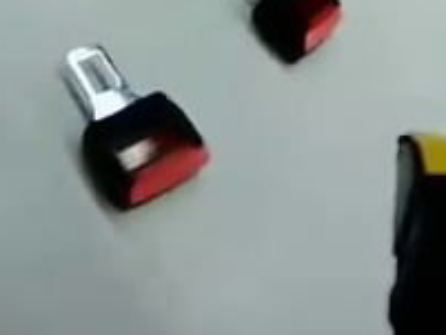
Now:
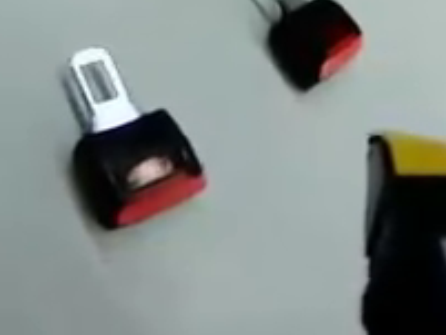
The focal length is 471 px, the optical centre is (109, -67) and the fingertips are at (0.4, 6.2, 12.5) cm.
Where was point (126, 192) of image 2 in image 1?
[134, 172]
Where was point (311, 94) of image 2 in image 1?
[298, 65]
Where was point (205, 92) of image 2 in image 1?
[198, 72]
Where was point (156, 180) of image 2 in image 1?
[153, 158]
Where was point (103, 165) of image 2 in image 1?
[110, 150]
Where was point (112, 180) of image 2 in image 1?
[118, 160]
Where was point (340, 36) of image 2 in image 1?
[320, 8]
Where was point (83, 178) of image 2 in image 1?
[93, 164]
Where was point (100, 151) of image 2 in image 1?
[106, 137]
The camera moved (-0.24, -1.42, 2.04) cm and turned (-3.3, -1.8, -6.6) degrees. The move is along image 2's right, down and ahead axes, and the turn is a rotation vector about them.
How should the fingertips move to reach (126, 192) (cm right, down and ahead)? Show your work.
Match in image 1: (134, 172)
Lens distortion: too large to triangulate
Depth ≈ 17.9 cm
Right of the camera ≈ 0.7 cm
Down from the camera ≈ 11.0 cm
Offset = (right, down, depth) - fingertips = (0.7, 11.0, 17.9) - (0.4, 6.2, 12.5) = (0.3, 4.8, 5.4) cm
Between the fingers? no
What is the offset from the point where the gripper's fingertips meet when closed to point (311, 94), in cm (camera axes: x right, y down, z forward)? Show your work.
Match in image 1: (298, 65)
Lens distortion: too large to triangulate
Depth ≈ 25.8 cm
Right of the camera ≈ 12.4 cm
Down from the camera ≈ 9.8 cm
Offset = (right, down, depth) - fingertips = (12.4, 9.8, 25.8) - (0.4, 6.2, 12.5) = (12.0, 3.6, 13.3) cm
Between the fingers? no
